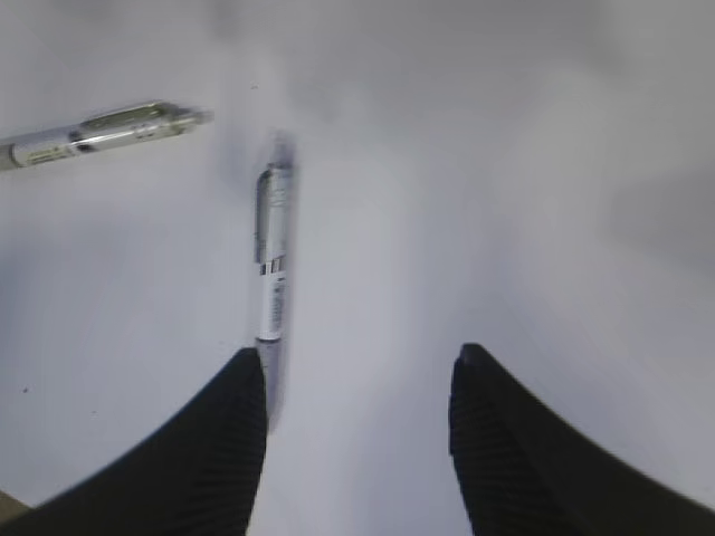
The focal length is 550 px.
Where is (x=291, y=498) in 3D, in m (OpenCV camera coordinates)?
(-0.036, 0.130, 0.285)

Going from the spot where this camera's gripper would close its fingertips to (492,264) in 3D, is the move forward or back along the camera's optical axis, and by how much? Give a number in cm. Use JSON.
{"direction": "forward", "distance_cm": 12.3}

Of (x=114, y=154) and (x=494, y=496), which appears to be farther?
(x=114, y=154)

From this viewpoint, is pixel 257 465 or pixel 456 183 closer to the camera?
pixel 257 465

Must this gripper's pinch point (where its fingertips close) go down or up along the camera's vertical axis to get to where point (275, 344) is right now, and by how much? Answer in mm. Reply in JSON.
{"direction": "down", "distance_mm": 22}

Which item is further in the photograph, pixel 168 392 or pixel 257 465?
pixel 168 392

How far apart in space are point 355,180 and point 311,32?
66mm

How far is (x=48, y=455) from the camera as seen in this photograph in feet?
1.009

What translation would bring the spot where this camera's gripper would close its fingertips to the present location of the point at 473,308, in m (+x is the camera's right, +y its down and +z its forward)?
(0.053, 0.003, 0.128)

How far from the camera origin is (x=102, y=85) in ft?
0.857

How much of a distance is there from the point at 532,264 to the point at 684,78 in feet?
0.306

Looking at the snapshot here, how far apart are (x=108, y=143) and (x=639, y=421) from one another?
0.272m

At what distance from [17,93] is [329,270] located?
176 millimetres

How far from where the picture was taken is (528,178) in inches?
9.23

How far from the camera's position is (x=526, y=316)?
0.805 feet

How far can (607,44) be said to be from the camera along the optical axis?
0.220 m

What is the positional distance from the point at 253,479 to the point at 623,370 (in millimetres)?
192

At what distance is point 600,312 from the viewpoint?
9.43 inches

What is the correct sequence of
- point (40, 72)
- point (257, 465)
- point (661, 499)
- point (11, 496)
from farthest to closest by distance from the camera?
point (11, 496) > point (40, 72) > point (257, 465) > point (661, 499)

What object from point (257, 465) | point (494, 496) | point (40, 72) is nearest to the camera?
point (494, 496)

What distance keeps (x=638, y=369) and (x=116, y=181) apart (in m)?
0.256

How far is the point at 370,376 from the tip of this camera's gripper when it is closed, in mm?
148

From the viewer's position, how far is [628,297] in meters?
0.236

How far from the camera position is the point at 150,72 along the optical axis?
256 mm

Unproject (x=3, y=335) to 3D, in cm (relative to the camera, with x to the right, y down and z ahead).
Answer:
(-19.2, 4.8, 29.8)

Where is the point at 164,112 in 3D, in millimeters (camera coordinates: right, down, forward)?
(-89, -62, 253)

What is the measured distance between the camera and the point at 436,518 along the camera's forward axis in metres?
0.272
